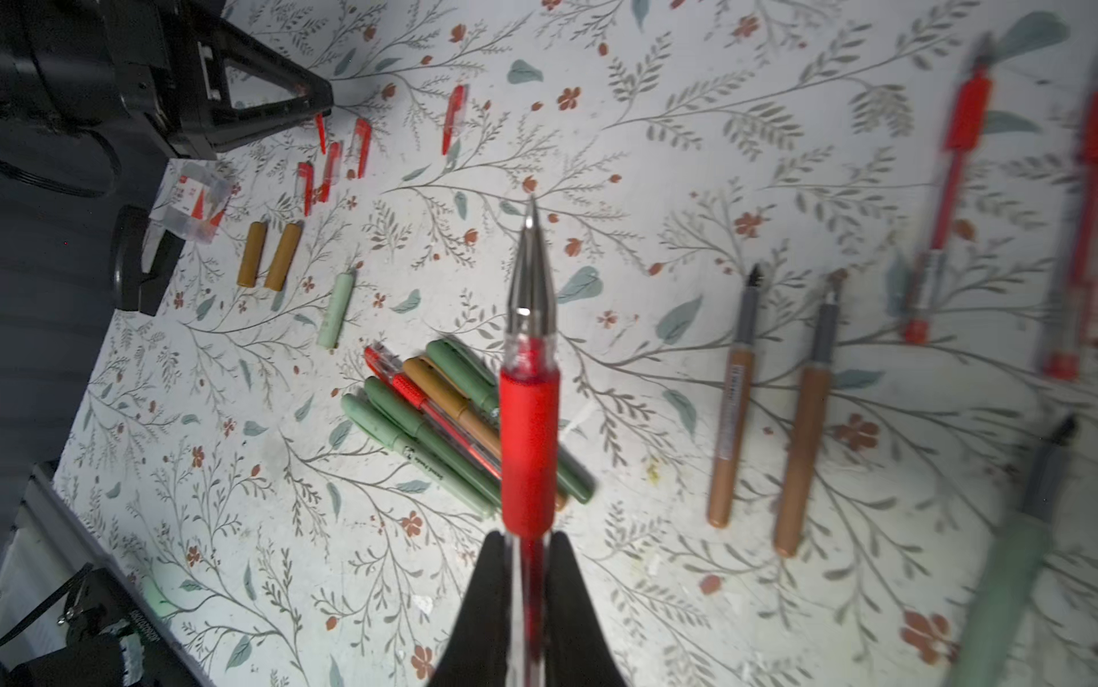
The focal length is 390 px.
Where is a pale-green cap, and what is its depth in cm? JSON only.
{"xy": [335, 310], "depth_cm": 30.2}
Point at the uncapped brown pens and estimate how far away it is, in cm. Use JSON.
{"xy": [804, 441], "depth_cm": 17.3}
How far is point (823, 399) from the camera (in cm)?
17.3
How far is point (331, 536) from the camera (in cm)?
27.8
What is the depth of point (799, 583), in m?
0.172
